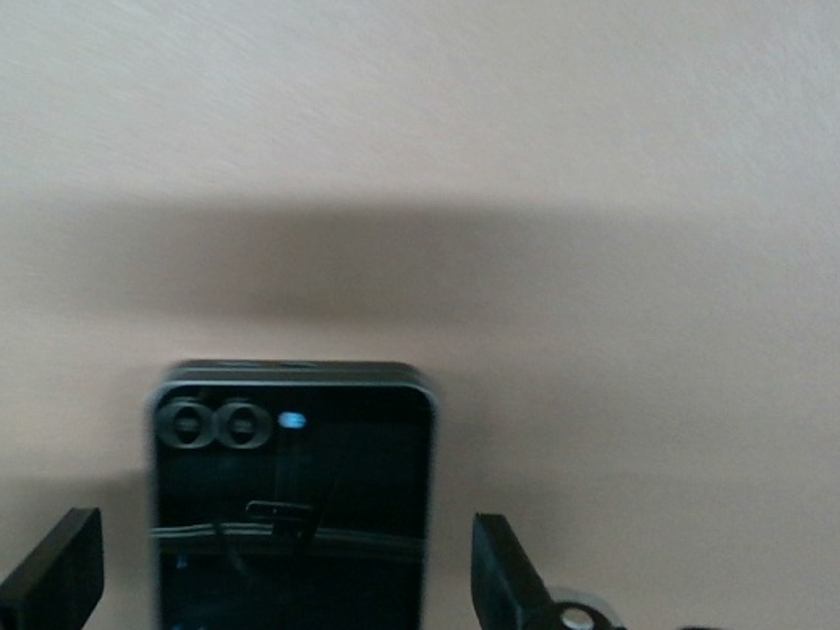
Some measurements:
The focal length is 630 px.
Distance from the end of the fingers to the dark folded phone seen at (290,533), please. 0.9 cm
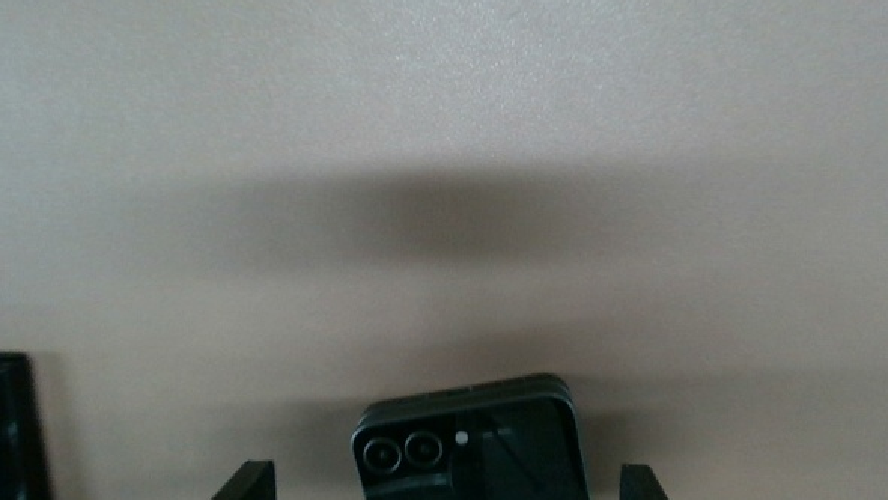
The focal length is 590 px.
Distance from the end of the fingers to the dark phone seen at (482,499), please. 2.4 cm
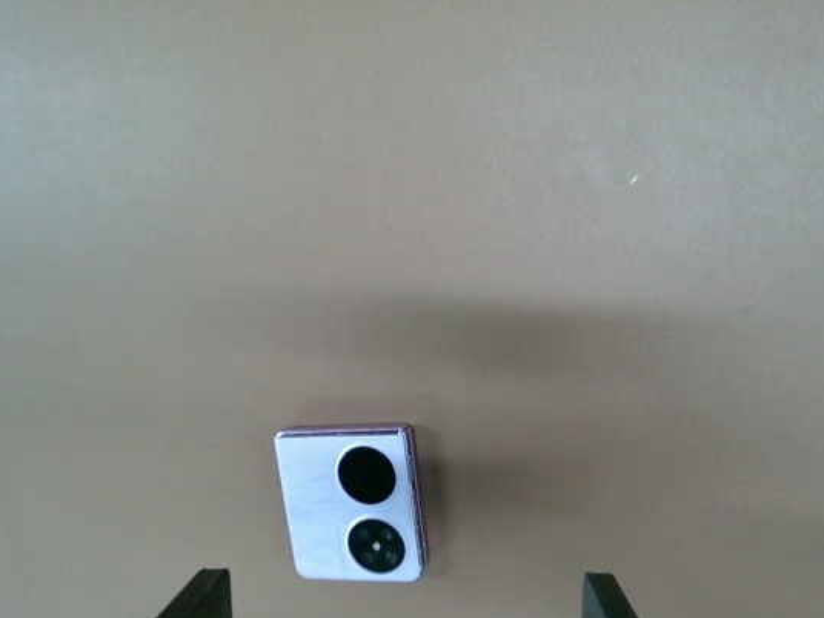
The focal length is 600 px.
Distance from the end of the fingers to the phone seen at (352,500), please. 15.7 cm
